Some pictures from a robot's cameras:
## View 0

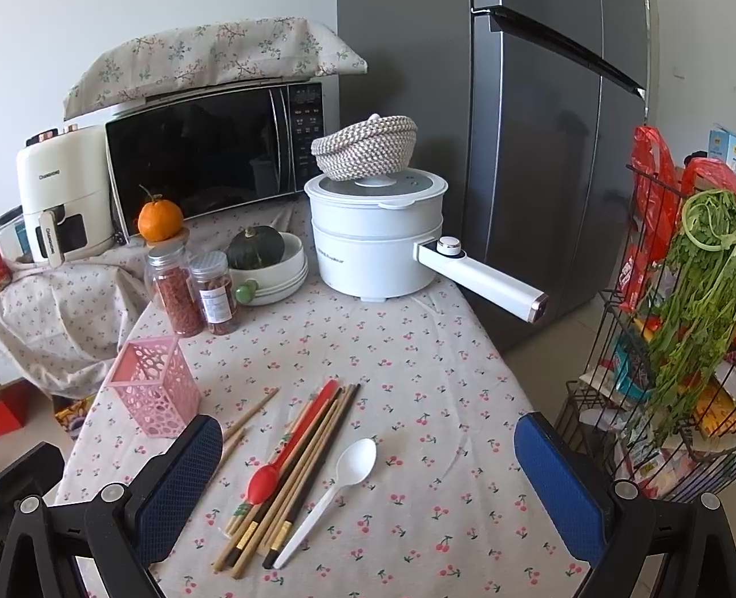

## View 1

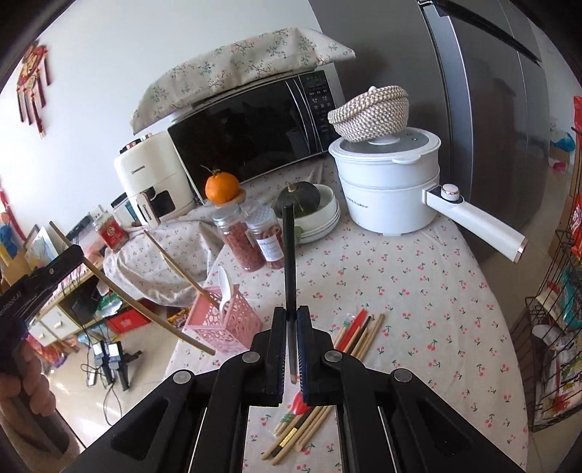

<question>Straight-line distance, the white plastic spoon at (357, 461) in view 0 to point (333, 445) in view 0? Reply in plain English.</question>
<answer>Roughly 4.0 cm in a straight line.</answer>
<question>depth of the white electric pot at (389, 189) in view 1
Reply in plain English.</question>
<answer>35.3 cm, roughly.</answer>
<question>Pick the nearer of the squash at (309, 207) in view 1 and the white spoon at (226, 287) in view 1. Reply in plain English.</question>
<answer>It's the white spoon.</answer>
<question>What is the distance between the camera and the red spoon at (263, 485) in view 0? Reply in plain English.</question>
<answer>29.4 cm, roughly.</answer>
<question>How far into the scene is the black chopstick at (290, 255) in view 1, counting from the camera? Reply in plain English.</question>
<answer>Somewhere near 13.4 cm.</answer>
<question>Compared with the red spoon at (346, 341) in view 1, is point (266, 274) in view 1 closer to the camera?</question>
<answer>No.</answer>
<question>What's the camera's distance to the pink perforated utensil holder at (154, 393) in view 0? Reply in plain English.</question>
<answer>The pink perforated utensil holder at (154, 393) in view 0 sits about 30.8 cm away.</answer>
